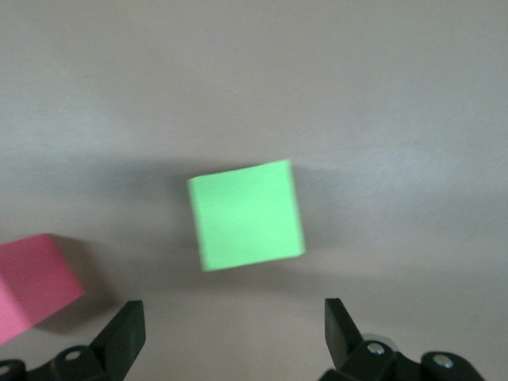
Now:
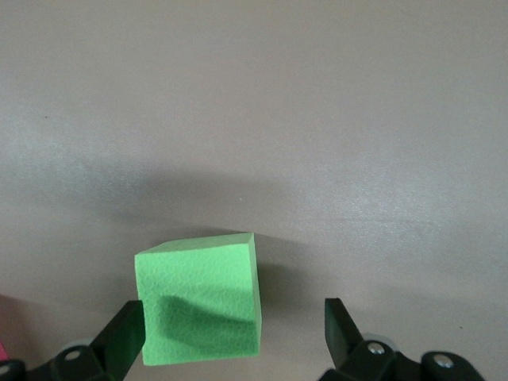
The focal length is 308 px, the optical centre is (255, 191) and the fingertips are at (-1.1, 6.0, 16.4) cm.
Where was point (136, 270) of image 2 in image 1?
[193, 191]
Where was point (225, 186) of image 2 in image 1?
[254, 123]
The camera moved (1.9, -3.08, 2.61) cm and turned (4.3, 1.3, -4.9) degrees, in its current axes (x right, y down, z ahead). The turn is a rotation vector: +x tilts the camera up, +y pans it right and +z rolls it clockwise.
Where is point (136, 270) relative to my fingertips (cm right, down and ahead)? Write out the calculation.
In image 1: (193, 191)
Lens distortion: small
With the camera's turn undone = (193, 191) rotated by (-4.3, -1.3, 4.9) degrees = (185, 209)
Disparity in y = 209 - 270 = -61 px
Pixels from centre = 209 - 191 = 18 px
Depth = (focal length · move down - pixels from centre · move ahead) / disparity = (308 · (-3.08) - 18 · 2.61) / (-61) = (-948.64 - 46.98) / (-61) = -995.62 / (-61) = 16.3 cm
Right of the camera = (x - centre x) · depth / focal length = (136 - 255) · 16.3 / 308 = -6.3 cm
Down from the camera = (y - centre y) · depth / focal length = (270 - 191) · 16.3 / 308 = 4.2 cm
Offset = (right, down, depth) - fingertips = (-6.3, 4.2, 16.3) - (-1.1, 6.0, 16.4) = (-5.2, -1.8, -0.1) cm
Would closing now pinch that exact spot? no
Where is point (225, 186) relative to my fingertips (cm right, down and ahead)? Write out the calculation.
In image 1: (254, 123)
Lens distortion: small
With the camera's turn undone = (254, 123) rotated by (-4.3, -1.3, 4.9) degrees = (252, 147)
Disparity in y = 147 - 186 = -39 px
Pixels from centre = 147 - 191 = -44 px
Depth = (focal length · move down - pixels from centre · move ahead) / disparity = (308 · (-3.08) - (-44) · 2.61) / (-39) = (-948.64 - (-114.84)) / (-39) = -833.8 / (-39) = 21.4 cm
Right of the camera = (x - centre x) · depth / focal length = (225 - 255) · 21.4 / 308 = -2.1 cm
Down from the camera = (y - centre y) · depth / focal length = (186 - 191) · 21.4 / 308 = -0.3 cm
Offset = (right, down, depth) - fingertips = (-2.1, -0.3, 21.4) - (-1.1, 6.0, 16.4) = (-1.0, -6.3, 5.0) cm
Would closing now pinch that exact spot? no
